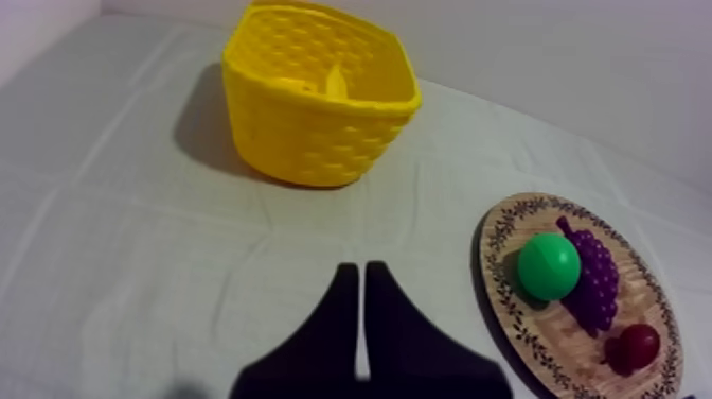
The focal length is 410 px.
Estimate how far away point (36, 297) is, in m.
0.24
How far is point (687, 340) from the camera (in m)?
0.39
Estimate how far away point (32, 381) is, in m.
0.20
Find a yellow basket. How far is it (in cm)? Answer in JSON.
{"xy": [309, 111], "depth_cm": 34.0}
